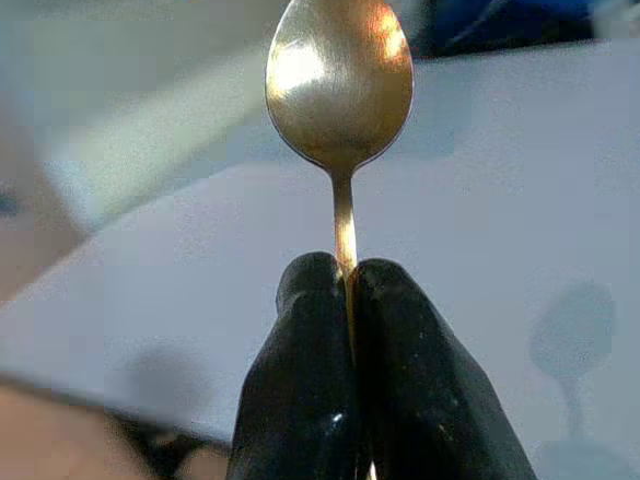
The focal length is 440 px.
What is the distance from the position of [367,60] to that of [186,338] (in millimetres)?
196

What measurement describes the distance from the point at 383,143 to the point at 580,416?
0.140 m

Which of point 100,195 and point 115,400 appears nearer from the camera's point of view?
point 115,400

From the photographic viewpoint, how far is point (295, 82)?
11.8 centimetres

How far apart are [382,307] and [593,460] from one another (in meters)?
0.141

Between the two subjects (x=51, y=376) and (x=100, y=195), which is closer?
(x=51, y=376)

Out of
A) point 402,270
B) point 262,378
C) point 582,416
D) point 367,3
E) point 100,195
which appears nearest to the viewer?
point 262,378

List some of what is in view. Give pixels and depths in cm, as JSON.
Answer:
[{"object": "golden spoon", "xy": [338, 78], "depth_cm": 11.7}]

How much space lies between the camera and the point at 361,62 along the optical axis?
0.382ft

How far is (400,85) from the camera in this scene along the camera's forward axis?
117mm

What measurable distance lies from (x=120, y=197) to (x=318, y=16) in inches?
14.57

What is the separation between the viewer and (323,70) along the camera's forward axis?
117 mm

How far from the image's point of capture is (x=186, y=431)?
0.663 ft

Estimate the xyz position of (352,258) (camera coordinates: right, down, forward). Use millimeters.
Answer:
(8, 4, 103)

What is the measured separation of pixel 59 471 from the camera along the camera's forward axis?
0.833 meters

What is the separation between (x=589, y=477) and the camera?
6.10 inches

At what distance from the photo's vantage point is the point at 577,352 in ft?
0.656

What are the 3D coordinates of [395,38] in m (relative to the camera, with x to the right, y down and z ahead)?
(0.020, -0.053, 0.117)
